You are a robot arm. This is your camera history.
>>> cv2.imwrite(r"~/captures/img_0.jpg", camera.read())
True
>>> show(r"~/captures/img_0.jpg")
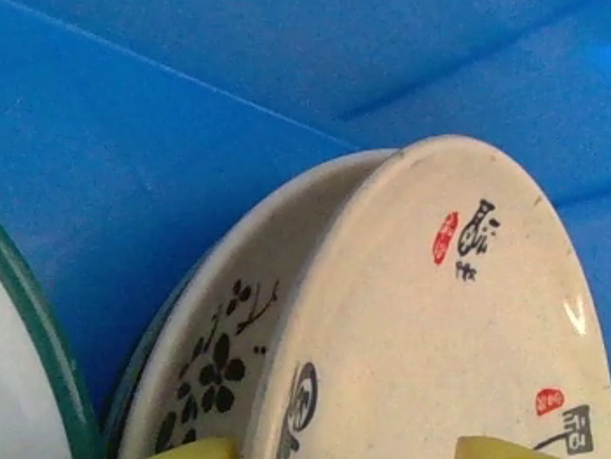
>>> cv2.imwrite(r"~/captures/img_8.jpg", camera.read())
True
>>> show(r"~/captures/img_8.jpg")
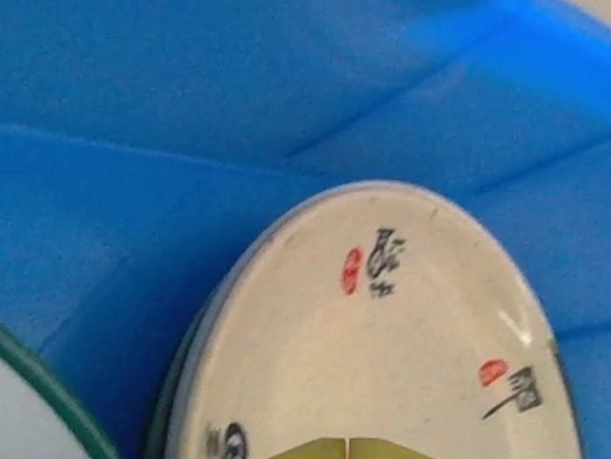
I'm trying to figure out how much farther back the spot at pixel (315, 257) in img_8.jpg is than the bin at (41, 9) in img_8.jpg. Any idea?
The gap is 5.4 cm.
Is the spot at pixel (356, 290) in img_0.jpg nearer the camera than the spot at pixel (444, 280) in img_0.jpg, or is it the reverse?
Going with the spot at pixel (356, 290) in img_0.jpg.
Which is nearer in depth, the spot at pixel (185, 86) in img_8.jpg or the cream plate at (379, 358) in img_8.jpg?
The spot at pixel (185, 86) in img_8.jpg is closer.
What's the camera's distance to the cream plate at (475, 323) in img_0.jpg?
Somewhere near 15.3 cm.
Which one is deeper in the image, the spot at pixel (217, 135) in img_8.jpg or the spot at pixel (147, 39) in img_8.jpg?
The spot at pixel (217, 135) in img_8.jpg sits farther back.
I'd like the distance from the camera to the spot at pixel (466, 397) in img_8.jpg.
I'd estimate 20.6 cm.
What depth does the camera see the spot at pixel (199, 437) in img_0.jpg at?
It's about 9.8 cm away.
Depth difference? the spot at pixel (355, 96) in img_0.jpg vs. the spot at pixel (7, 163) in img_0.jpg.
3.5 cm behind.
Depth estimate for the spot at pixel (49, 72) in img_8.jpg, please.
The depth is 13.9 cm.
